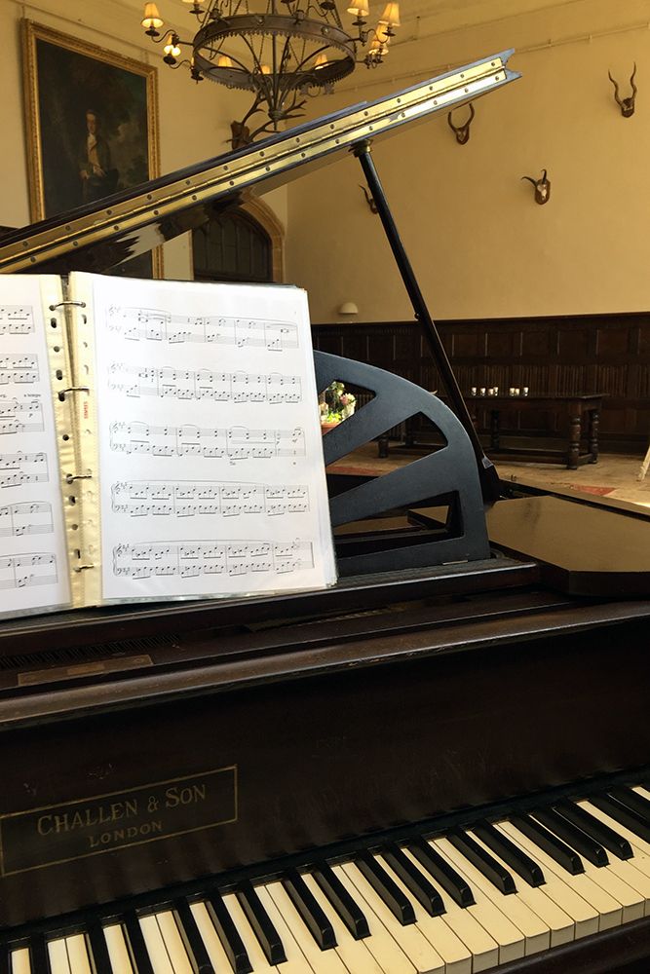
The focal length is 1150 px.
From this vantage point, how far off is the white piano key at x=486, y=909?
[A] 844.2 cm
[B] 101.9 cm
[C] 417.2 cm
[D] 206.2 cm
B
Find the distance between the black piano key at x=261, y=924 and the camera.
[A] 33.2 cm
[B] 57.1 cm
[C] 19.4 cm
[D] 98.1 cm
D
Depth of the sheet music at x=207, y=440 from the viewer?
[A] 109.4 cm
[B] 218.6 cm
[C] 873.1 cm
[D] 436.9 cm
A
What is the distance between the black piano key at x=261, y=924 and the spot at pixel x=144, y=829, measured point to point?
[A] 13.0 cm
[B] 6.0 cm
A
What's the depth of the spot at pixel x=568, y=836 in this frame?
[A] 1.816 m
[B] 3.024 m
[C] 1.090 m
C
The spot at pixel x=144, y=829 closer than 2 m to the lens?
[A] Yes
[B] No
A
